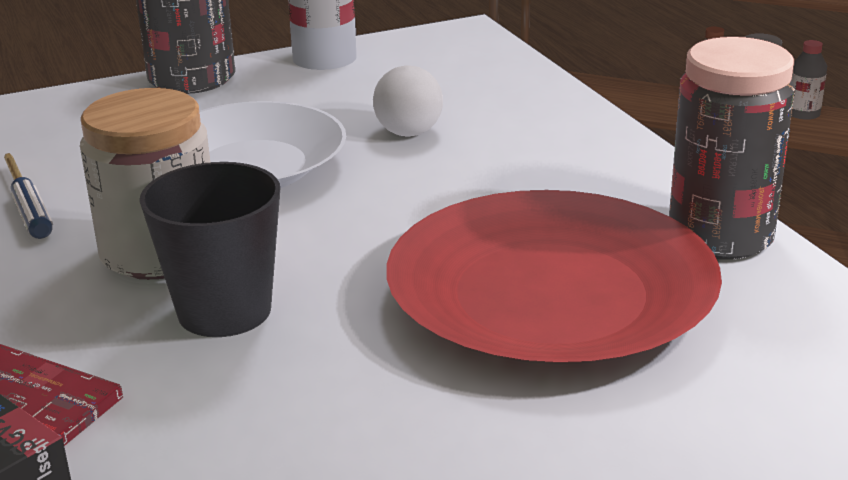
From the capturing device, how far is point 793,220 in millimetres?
2308

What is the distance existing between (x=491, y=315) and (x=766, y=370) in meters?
0.167

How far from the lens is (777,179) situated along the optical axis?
0.811 meters

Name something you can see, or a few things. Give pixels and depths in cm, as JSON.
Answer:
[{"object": "jar", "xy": [129, 162], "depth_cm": 78.0}, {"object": "ball", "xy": [407, 100], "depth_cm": 97.8}]

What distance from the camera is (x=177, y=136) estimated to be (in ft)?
2.581

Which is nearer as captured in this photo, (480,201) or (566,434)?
(566,434)

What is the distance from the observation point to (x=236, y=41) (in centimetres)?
319.1

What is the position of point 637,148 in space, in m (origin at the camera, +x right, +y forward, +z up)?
(0.169, 0.986, 0.072)

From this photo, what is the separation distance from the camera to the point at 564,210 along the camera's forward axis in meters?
0.866

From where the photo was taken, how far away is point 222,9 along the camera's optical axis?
108.5cm

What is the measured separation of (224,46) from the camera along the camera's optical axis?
1098 millimetres

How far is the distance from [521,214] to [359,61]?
1.166ft

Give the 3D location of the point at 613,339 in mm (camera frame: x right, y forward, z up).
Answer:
(113, 742, -59)

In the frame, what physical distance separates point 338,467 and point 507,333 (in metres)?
0.151

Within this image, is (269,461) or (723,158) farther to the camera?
(723,158)

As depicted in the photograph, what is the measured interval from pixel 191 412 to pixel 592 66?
240.5 cm

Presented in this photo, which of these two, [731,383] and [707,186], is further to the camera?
[707,186]

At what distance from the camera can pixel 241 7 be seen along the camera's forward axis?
3420 mm
